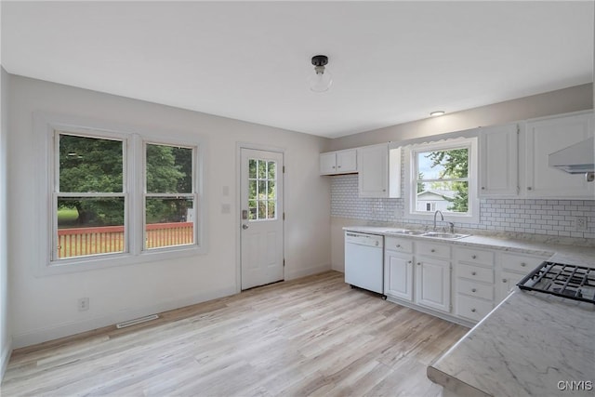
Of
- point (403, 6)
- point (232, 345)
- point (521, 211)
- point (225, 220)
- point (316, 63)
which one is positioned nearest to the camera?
point (403, 6)

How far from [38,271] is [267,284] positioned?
267 cm

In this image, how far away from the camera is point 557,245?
2756mm

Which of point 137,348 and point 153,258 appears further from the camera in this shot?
point 153,258

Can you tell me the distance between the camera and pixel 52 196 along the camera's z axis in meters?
2.73

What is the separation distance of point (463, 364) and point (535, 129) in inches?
116

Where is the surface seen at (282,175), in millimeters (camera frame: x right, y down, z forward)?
(-246, -373, 4559)

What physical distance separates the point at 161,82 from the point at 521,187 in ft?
12.1

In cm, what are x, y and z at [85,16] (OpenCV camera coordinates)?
(-128, -109, 170)

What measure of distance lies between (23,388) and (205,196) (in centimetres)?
229

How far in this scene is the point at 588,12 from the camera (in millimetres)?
1648

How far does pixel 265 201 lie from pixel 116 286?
7.11ft

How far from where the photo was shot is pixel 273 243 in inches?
175

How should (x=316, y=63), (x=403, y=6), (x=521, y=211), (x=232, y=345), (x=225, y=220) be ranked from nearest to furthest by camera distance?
(x=403, y=6)
(x=316, y=63)
(x=232, y=345)
(x=521, y=211)
(x=225, y=220)

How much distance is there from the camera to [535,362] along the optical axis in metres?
0.82

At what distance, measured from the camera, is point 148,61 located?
2275 mm

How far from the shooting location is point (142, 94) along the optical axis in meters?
3.00

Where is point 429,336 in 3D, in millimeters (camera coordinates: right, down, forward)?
(1309, 1359, 2805)

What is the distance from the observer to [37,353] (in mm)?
2465

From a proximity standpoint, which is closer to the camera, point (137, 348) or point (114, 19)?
point (114, 19)

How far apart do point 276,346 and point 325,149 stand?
138 inches

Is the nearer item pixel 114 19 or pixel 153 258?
pixel 114 19

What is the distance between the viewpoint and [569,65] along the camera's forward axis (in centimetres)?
233
